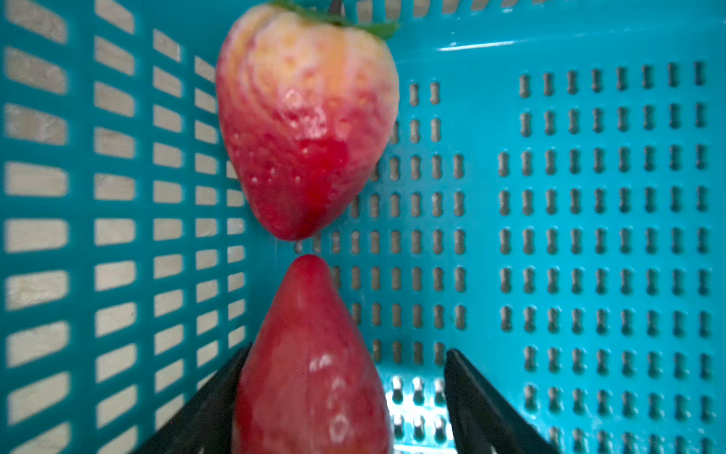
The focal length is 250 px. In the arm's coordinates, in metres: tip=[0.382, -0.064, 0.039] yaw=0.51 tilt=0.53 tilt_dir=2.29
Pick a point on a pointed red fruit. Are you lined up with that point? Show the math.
Pointed red fruit: at (310, 373)
Where the gripper would land: (346, 366)
Offset right in the image ≈ -0.007 m
Offset up in the image ≈ 0.011 m, after correcting for the viewing angle (in raw pixels, the point is below the landing spot)
Image right, in the arm's axes = (cos(yaw), sin(yaw)) = (cos(0.51), sin(0.51)) = (0.873, 0.488)
Image up, in the arm's axes = (-sin(yaw), cos(yaw)) = (-0.488, 0.873)
Move = offset right × image right + offset up × image up = -0.007 × (0.873, 0.488) + 0.011 × (-0.488, 0.873) = (-0.011, 0.006) m
Goal = tip + move = (0.382, -0.064) + (-0.011, 0.006) = (0.371, -0.058) m
Length of the move = √((-0.011)² + 0.006²) = 0.013 m
Lined up (within 0.02 m)? 0.013 < 0.02, so yes
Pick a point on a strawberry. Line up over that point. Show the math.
Strawberry: at (306, 130)
Where the gripper would land: (346, 366)
Offset right in the image ≈ -0.008 m
Offset up in the image ≈ 0.073 m
Image right, in the arm's axes = (cos(yaw), sin(yaw)) = (cos(0.51), sin(0.51)) = (0.873, 0.488)
Image up, in the arm's axes = (-sin(yaw), cos(yaw)) = (-0.488, 0.873)
Move = offset right × image right + offset up × image up = -0.008 × (0.873, 0.488) + 0.073 × (-0.488, 0.873) = (-0.043, 0.060) m
Goal = tip + move = (0.382, -0.064) + (-0.043, 0.060) = (0.339, -0.004) m
Length of the move = √((-0.043)² + 0.060²) = 0.074 m
Lined up before moving (within 0.02 m)? 0.074 ≥ 0.02, so no
